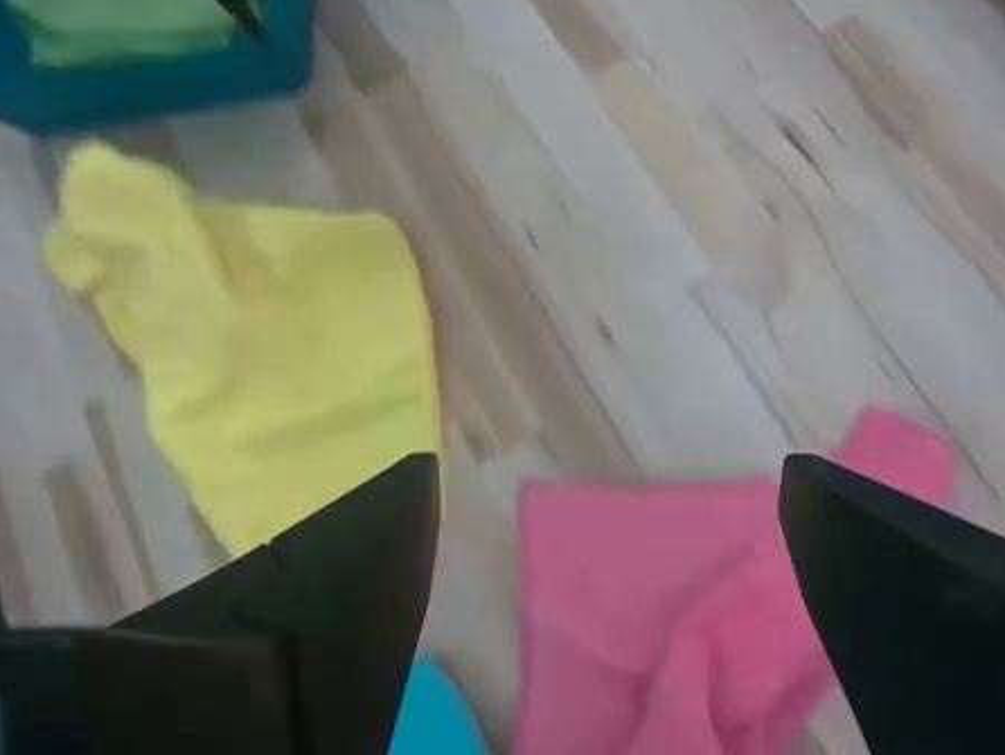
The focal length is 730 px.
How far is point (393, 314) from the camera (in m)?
0.446
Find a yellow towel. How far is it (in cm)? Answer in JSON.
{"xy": [260, 305], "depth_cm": 45.2}
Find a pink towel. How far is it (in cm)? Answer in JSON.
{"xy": [677, 665], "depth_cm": 35.4}
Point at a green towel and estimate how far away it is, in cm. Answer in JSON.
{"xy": [111, 3], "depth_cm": 51.9}
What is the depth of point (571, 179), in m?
0.452
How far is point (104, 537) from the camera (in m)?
0.462
